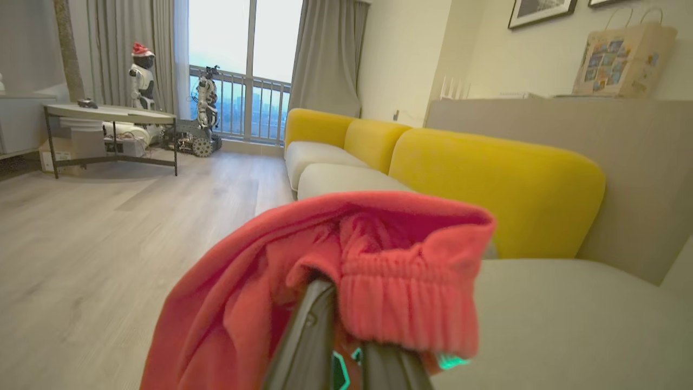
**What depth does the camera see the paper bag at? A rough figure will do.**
1.0 m

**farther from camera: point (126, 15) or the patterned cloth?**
I don't see any patterned cloth in this image.

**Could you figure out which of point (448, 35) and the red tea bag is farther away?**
I can't spot any red tea bag.

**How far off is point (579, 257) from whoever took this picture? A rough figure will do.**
0.9 m

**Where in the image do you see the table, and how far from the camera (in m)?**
(108, 113), 1.7 m

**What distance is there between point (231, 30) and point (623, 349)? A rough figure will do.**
4.1 m

